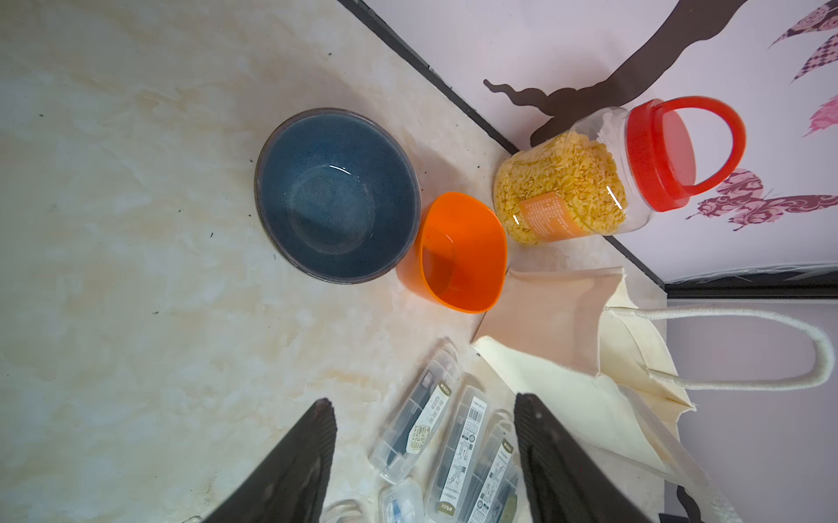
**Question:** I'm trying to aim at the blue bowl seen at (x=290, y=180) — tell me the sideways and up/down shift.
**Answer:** Left by 12.0 centimeters and up by 2.2 centimeters.

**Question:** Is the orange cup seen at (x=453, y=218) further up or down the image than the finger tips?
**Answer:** Up.

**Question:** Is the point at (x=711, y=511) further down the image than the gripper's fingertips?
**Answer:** Yes.

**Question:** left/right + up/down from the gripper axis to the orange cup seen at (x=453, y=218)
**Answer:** Right by 3.5 centimeters and down by 3.1 centimeters.

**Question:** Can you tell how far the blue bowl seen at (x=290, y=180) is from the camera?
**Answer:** Approximately 26.5 centimeters.

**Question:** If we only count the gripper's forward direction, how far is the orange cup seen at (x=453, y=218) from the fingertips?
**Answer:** Approximately 25.4 centimeters.

